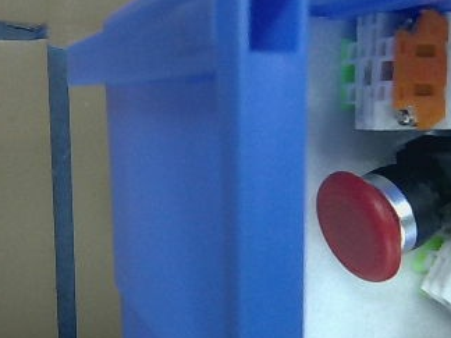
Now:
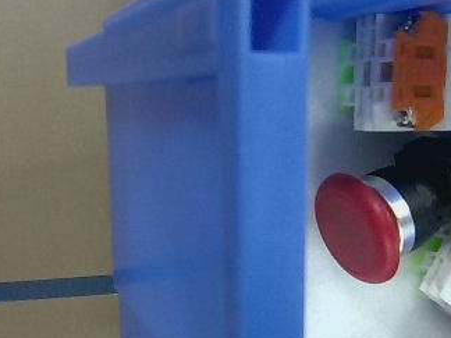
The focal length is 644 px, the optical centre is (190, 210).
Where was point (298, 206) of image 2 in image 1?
moved
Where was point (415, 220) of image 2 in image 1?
moved
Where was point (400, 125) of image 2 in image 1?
moved
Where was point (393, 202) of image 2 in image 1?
moved
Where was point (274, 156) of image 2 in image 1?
moved
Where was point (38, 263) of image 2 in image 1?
out of view
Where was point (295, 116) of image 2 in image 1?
moved
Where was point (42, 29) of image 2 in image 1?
out of view
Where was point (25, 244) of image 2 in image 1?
out of view
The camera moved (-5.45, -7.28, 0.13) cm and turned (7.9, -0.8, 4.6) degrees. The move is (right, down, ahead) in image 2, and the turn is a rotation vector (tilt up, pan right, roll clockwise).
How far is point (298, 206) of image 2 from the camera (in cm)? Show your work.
Same point in image 1: it moved, so can't triangulate
Depth ≈ 10.2 cm
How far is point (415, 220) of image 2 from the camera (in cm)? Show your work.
Same point in image 1: it moved, so can't triangulate
Depth ≈ 23.0 cm
